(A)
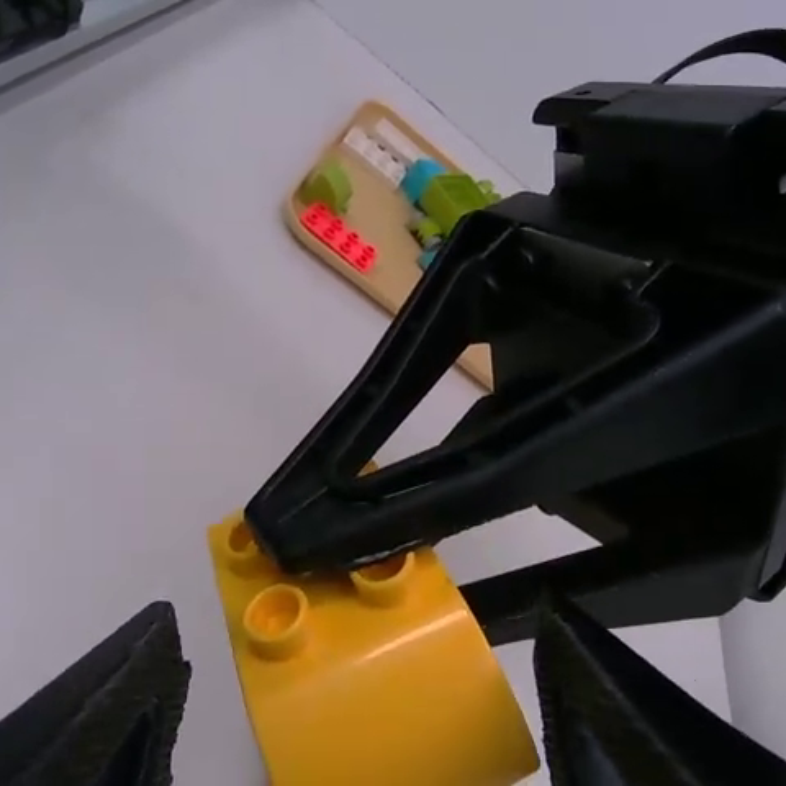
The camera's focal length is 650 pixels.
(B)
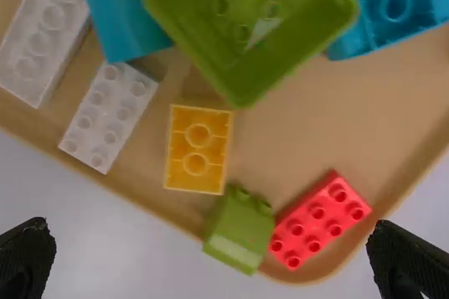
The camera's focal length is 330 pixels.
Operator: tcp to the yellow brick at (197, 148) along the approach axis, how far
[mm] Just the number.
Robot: 81
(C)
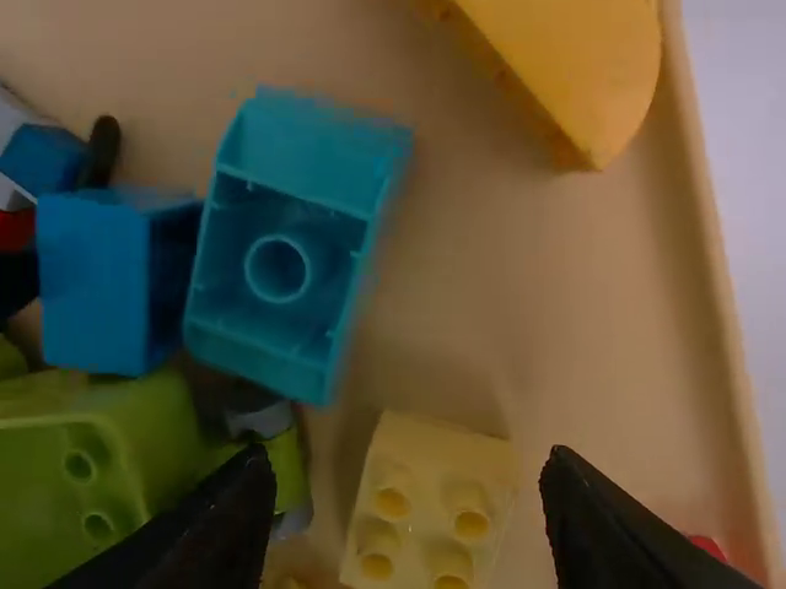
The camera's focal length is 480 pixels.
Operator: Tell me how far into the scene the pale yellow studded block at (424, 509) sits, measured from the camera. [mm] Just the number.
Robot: 100
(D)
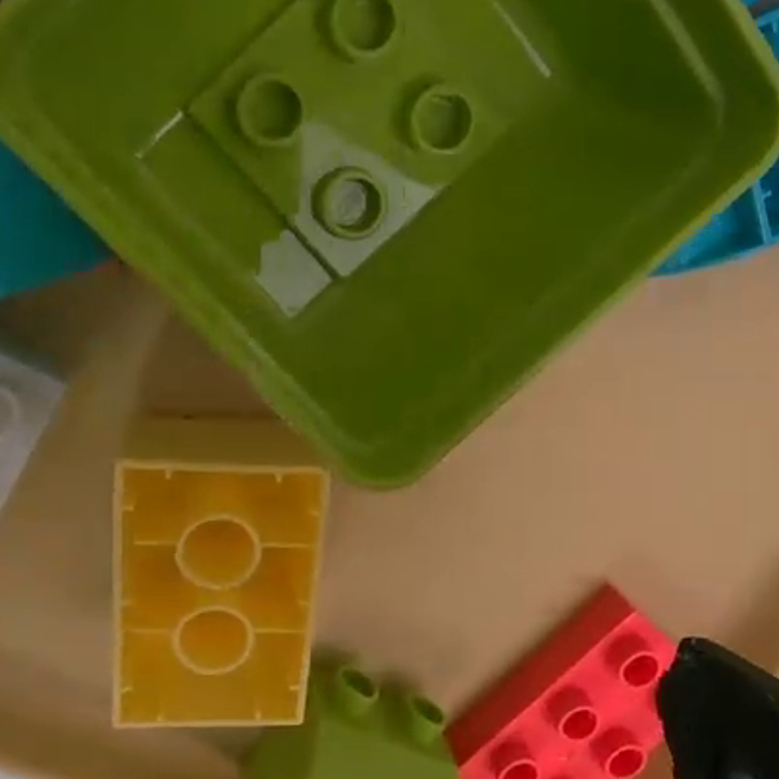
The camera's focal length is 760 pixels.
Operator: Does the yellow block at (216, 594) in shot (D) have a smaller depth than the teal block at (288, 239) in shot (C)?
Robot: nope
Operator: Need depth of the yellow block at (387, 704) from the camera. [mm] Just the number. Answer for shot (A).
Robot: 79
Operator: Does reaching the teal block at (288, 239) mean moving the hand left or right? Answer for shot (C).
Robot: left
